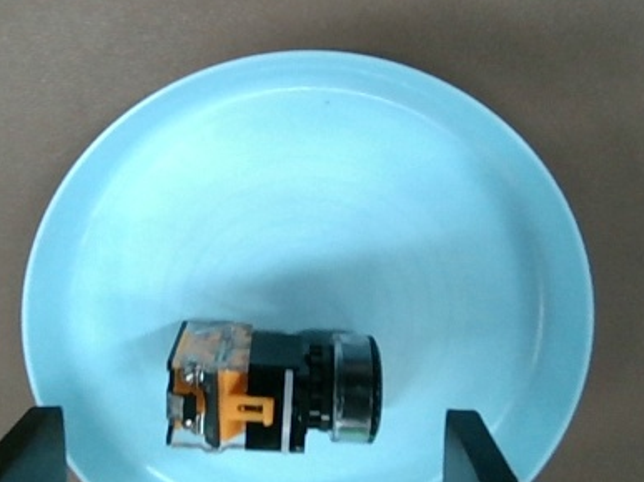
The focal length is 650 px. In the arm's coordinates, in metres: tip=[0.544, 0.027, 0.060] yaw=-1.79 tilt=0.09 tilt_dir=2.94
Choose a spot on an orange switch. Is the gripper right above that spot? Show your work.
Orange switch: at (265, 388)
Going straight down, the gripper lands at: (260, 388)
Gap right in the picture ~ 0.002 m
Gap up in the picture ~ 0.000 m
Picture right, in the arm's axes = (cos(yaw), sin(yaw)) = (cos(-1.79), sin(-1.79)) = (-0.217, -0.976)
Picture up, in the arm's axes = (-sin(yaw), cos(yaw)) = (0.976, -0.217)
Move = gap right * picture right + gap up * picture up = 0.002 * (-0.217, -0.976) + 0.000 * (0.976, -0.217) = (0.000, -0.002) m
Goal = tip + move = (0.544, 0.027) + (0.000, -0.002) = (0.544, 0.025) m
Distance to move = sqrt(0.000**2 + (-0.002)**2) = 0.002 m
Lined up (within 0.02 m)? 0.002 < 0.02, so yes
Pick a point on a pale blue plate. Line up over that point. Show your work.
Pale blue plate: at (307, 196)
Going straight down, the gripper lands at: (260, 388)
Gap right in the picture ~ 0.016 m
Gap up in the picture ~ 0.054 m
Picture right, in the arm's axes = (cos(yaw), sin(yaw)) = (cos(-1.79), sin(-1.79)) = (-0.217, -0.976)
Picture up, in the arm's axes = (-sin(yaw), cos(yaw)) = (0.976, -0.217)
Move = gap right * picture right + gap up * picture up = 0.016 * (-0.217, -0.976) + 0.054 * (0.976, -0.217) = (0.049, -0.027) m
Goal = tip + move = (0.544, 0.027) + (0.049, -0.027) = (0.593, 0.000) m
Distance to move = sqrt(0.049**2 + (-0.027)**2) = 0.056 m
Lined up before moving (within 0.02 m)? 0.056 >= 0.02, so no
